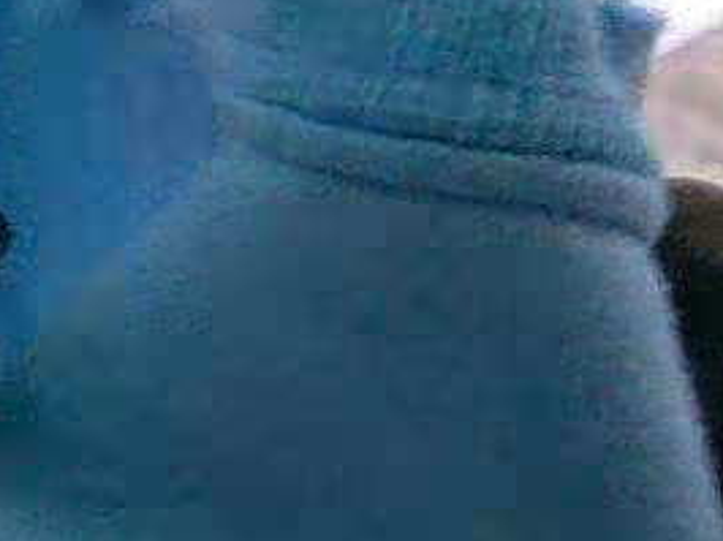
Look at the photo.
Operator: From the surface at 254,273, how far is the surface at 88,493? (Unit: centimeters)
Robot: 2.1 centimeters.
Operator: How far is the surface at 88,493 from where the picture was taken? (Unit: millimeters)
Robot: 78 millimeters.
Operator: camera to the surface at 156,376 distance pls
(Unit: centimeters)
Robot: 7.5 centimeters.
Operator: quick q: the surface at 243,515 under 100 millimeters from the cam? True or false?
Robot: True.
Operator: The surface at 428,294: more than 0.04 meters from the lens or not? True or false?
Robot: True.
